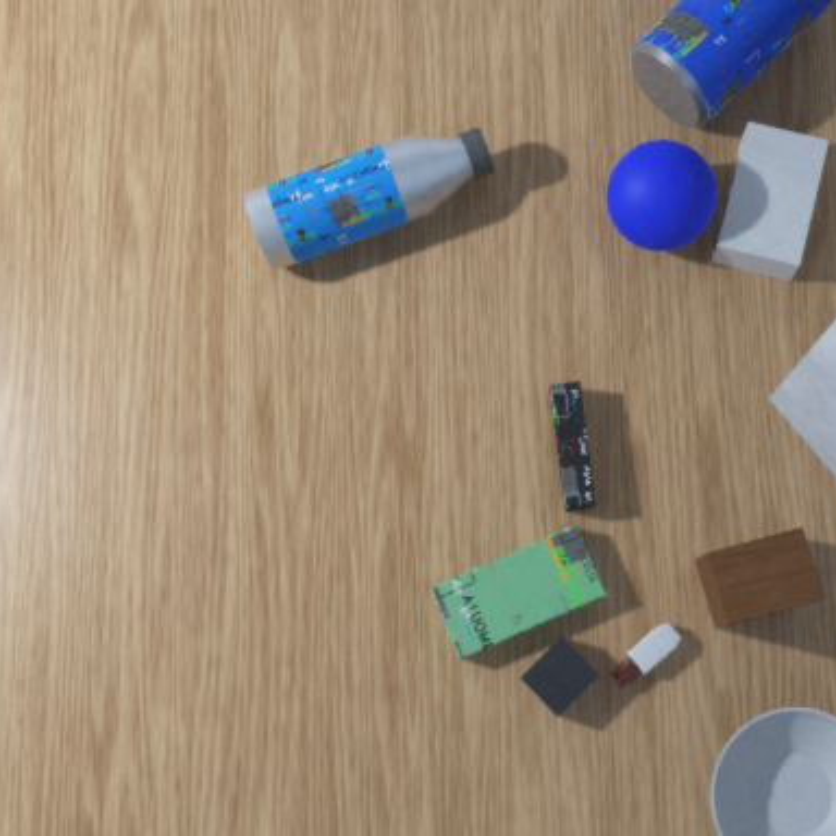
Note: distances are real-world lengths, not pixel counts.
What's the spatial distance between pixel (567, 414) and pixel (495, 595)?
11.5 cm
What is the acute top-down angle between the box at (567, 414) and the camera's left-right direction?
84 degrees
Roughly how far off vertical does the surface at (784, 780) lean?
90 degrees
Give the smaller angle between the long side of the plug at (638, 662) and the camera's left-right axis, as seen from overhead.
39 degrees
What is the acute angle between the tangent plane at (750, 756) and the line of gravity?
51 degrees
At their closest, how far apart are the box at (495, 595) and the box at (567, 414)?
1.0 cm
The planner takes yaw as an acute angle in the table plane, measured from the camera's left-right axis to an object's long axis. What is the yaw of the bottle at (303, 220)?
20 degrees
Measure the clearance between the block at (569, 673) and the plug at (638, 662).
0.7 cm
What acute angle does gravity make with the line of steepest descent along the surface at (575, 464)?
90 degrees
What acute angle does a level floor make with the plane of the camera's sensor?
13 degrees
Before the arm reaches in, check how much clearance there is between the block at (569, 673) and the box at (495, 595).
1.1 cm
